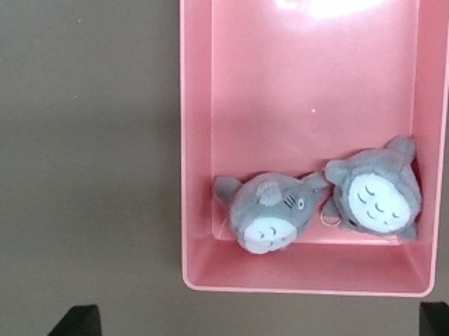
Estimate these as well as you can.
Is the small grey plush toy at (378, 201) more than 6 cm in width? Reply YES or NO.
YES.
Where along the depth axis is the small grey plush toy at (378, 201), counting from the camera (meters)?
Roughly 0.529 m.
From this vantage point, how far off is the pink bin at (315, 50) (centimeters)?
Roughly 57.7 cm.
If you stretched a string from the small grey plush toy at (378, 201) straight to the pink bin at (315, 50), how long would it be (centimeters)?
Roughly 17.1 cm.
